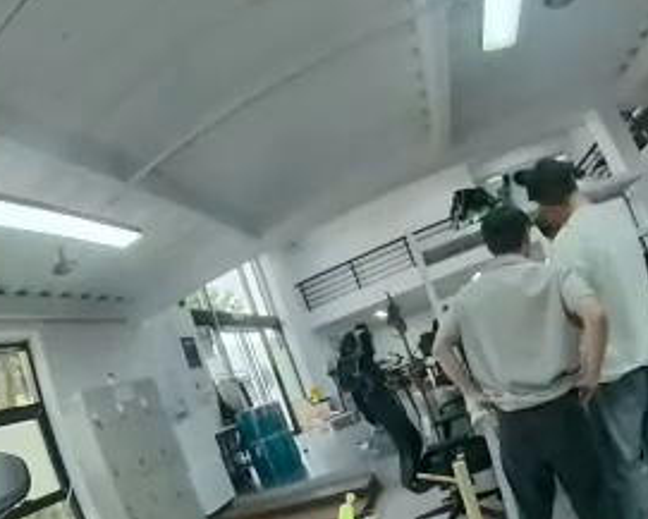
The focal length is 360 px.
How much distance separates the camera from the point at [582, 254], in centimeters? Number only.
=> 112.5
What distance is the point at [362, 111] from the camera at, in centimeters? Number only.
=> 257.2
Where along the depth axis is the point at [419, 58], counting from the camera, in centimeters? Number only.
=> 223.3
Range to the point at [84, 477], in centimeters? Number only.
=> 232.5
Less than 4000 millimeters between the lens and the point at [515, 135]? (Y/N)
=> Y.
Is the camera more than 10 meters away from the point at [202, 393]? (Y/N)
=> N.
